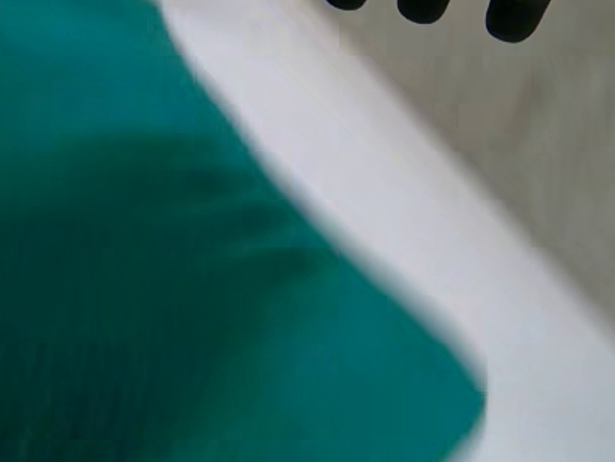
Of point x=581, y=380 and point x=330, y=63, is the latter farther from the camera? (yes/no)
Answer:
Yes
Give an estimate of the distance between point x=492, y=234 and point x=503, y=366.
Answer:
206 millimeters
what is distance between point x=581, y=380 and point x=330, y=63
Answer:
340 millimeters
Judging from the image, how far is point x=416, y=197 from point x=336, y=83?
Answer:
139 millimeters
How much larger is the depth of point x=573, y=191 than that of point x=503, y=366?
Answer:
270 millimeters
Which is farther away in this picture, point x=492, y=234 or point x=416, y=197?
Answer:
Point x=492, y=234
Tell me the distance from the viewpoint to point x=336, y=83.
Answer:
534 millimeters
